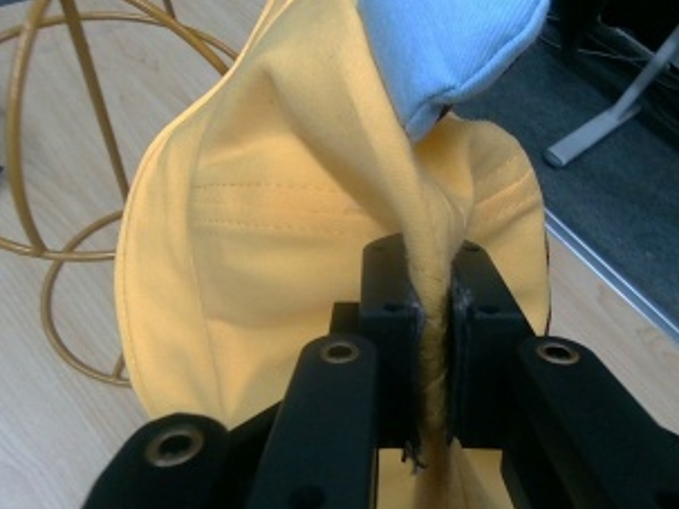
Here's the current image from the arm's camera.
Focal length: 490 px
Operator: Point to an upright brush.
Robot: I can't answer that: there isn't an upright brush in the photo.
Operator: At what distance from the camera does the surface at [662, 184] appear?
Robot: 1470 millimetres
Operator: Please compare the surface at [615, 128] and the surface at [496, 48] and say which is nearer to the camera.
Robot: The surface at [496, 48]
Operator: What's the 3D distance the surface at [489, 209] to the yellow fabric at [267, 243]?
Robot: 68 millimetres
